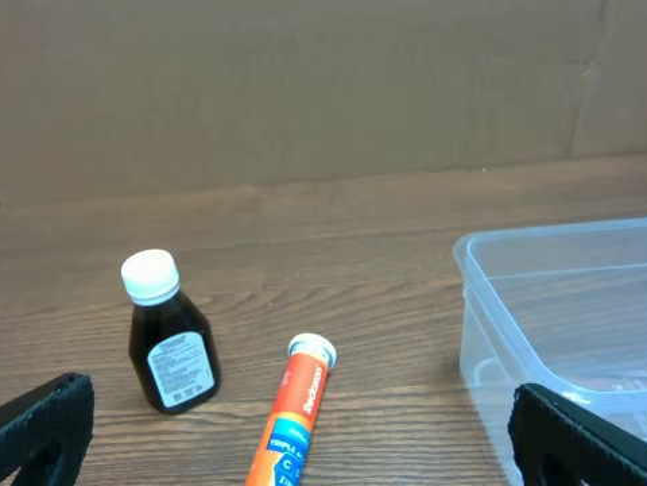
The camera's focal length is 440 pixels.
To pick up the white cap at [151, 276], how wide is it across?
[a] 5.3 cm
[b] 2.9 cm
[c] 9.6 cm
b
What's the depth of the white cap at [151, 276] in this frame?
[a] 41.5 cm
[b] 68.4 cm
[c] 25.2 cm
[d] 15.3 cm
c
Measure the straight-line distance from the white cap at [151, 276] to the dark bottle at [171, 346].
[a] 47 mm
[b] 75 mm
a
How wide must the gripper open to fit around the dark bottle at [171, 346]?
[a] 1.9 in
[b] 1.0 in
a
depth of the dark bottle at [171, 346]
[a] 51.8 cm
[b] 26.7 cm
b
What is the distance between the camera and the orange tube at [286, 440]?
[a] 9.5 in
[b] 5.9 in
a
